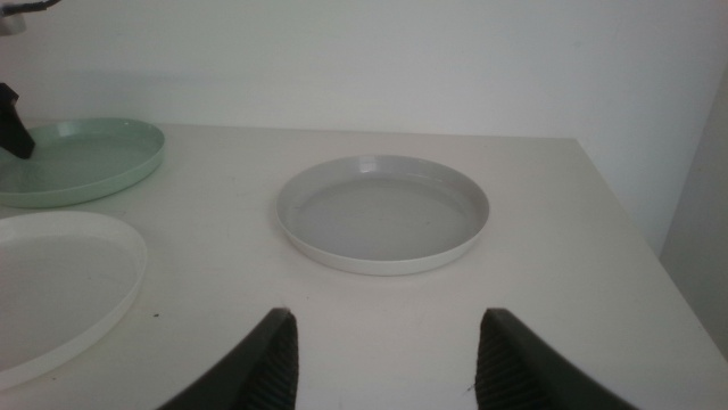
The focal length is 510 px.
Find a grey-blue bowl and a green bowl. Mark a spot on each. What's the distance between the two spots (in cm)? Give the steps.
Grey-blue bowl: pixel (385, 213), depth ≈ 46.9 cm
Green bowl: pixel (79, 160), depth ≈ 57.7 cm
Gap across the image ≈ 34.1 cm
Depth gap = 57.7 - 46.9 = 10.8 cm
Distance = √(gap across the image² + depth gap²) = √(34.1² + 10.8²) = 35.8 cm
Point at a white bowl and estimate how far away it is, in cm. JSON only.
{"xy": [57, 284], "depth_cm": 38.3}
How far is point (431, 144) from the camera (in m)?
0.620
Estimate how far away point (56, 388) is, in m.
0.297
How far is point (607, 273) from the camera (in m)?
0.392
